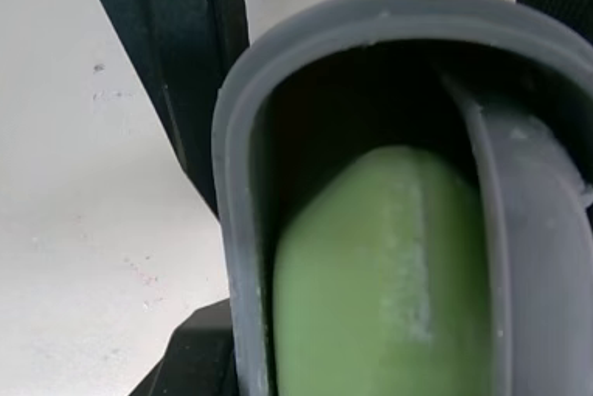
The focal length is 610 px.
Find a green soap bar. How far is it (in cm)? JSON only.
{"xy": [382, 320], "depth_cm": 5.5}
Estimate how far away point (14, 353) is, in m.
0.14
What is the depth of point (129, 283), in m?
0.14
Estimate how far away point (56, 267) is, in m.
0.14
